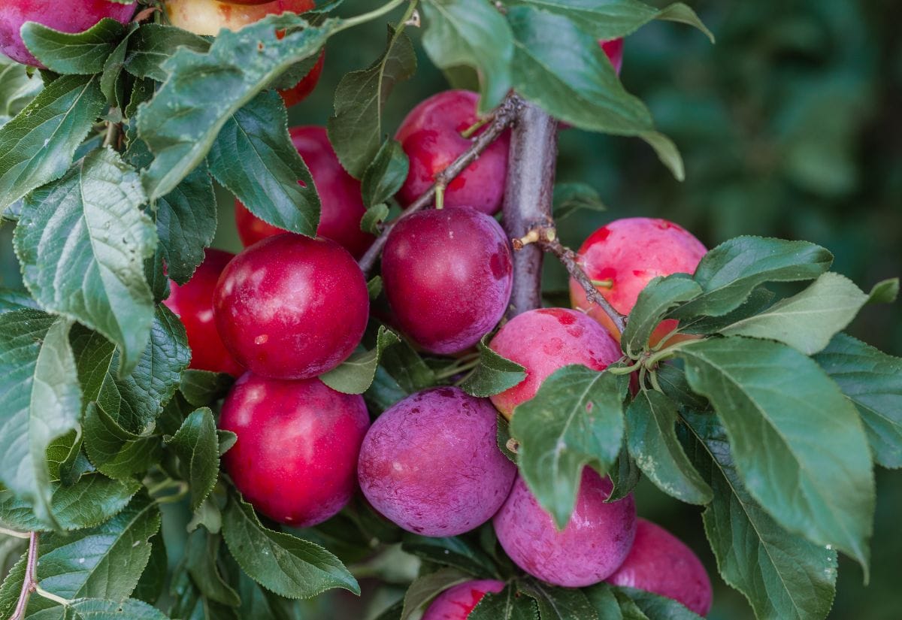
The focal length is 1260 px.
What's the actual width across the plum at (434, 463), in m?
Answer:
0.042 m
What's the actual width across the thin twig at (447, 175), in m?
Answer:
0.004 m
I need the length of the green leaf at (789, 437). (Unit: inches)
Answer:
2.6 in
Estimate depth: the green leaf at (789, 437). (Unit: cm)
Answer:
30.2 cm
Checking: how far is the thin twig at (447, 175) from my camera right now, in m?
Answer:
0.389 m
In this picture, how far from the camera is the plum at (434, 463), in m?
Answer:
0.361 m
